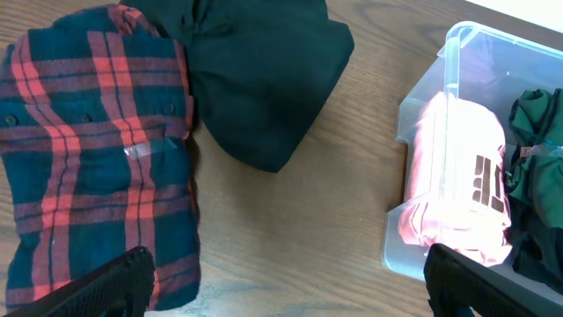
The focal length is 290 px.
1. Give the two-axis move, ignoring depth, that centers the gripper on the plaid shirt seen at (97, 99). In mm, please. No need to be exact. Just the number. Count right and up as positive.
[-176, 5]
2. Give the two-axis move, ignoring depth, that centers the gripper on the container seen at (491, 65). In mm, please. No need to be exact. Just the number. Use signs: + is right and up.
[234, 27]
3. From the fingertips, how far forward (along the gripper axis) is the container in mm? No need to be exact. Just the number.
262
4. How far forward until the jaws are level with the plaid shirt in mm? No need to be exact. Just the number.
194
